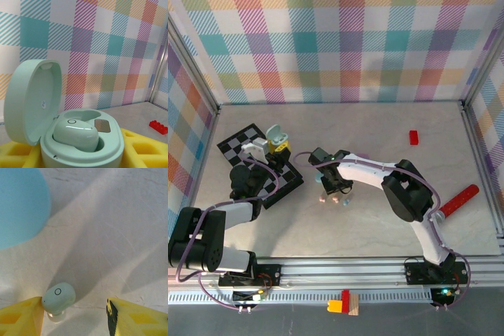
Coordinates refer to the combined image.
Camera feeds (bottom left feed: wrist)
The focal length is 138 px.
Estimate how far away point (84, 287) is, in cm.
9.4
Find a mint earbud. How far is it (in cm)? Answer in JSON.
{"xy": [58, 297], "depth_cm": 8.3}
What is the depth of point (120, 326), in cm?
6.9
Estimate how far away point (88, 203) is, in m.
0.082
